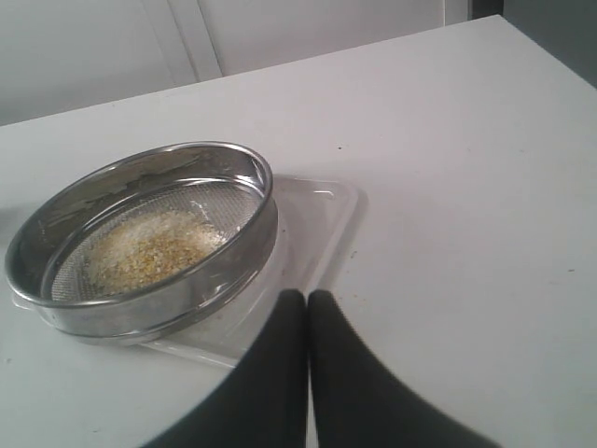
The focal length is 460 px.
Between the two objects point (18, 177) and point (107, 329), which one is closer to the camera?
point (107, 329)

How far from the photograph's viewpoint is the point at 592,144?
410mm

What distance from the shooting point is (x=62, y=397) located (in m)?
0.320

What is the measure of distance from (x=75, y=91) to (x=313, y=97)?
0.558 m

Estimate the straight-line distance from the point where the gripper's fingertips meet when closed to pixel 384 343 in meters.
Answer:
0.194

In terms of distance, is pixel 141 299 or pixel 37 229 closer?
pixel 141 299

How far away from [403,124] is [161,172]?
0.258 metres

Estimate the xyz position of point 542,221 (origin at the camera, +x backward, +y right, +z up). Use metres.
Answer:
(-0.351, 0.186, -0.013)

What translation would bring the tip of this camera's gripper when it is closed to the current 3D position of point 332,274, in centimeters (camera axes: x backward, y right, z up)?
(-23.1, 2.6, -2.1)

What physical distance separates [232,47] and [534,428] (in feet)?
2.561

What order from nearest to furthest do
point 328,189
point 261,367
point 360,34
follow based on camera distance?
point 261,367
point 328,189
point 360,34

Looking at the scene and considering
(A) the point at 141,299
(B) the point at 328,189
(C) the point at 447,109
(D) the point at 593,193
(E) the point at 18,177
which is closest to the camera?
(A) the point at 141,299

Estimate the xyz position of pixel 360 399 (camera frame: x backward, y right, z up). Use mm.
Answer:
(-69, 9, -29)

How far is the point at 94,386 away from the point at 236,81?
0.485m

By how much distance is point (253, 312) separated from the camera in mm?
340

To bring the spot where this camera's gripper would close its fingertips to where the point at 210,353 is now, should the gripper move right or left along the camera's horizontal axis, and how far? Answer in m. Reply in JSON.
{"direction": "left", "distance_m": 0.062}

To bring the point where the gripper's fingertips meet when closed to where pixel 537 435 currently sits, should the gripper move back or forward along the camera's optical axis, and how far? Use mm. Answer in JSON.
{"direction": "forward", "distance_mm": 118}

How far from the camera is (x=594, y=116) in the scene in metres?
0.443

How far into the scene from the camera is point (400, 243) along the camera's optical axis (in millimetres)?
362

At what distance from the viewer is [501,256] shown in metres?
0.333

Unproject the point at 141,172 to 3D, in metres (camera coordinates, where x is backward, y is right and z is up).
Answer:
(-0.448, -0.151, 0.031)

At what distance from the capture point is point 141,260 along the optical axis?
1.221 ft

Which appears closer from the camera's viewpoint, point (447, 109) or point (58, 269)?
point (58, 269)

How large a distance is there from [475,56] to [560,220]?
12.65 inches

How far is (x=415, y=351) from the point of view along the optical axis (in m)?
0.288

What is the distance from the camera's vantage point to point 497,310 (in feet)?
0.982

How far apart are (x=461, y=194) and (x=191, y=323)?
0.242 meters
